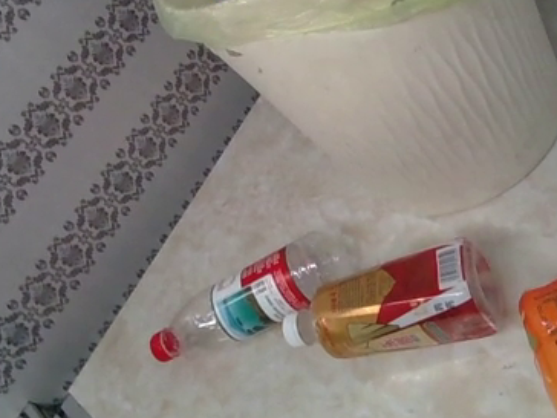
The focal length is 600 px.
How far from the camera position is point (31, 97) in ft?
2.413

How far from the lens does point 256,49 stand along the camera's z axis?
41.0cm

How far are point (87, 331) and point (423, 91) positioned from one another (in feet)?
1.991

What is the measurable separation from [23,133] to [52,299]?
22.2cm

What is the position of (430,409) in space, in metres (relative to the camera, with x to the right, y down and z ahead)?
(0.116, 0.152, 0.474)

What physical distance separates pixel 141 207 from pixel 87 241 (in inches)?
3.46

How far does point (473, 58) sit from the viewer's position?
427 mm

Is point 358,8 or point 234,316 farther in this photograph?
point 234,316

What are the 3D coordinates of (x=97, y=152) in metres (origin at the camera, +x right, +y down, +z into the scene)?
(-0.245, -0.077, 0.805)

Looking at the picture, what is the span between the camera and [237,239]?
728 mm

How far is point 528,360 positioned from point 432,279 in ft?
0.292

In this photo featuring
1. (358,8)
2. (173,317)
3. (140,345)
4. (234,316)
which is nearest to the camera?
(358,8)

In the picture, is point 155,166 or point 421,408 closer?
point 421,408

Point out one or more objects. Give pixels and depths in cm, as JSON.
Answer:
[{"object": "bin", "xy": [424, 89], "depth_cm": 43.1}]

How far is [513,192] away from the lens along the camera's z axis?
1.737 ft

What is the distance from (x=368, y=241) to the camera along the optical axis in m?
0.603

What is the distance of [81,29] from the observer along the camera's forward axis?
29.88 inches

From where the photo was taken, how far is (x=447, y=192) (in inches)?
20.82
